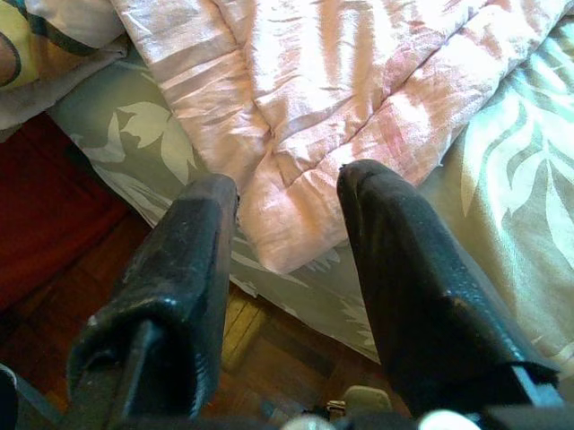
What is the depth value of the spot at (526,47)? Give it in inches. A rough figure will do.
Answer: 8 in
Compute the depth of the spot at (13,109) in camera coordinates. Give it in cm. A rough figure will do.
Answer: 26 cm
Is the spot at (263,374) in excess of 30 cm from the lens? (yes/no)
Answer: yes
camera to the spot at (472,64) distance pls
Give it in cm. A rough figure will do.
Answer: 19 cm
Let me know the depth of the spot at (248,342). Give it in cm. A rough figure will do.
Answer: 58 cm
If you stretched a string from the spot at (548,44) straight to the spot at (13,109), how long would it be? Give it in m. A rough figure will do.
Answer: 0.37 m
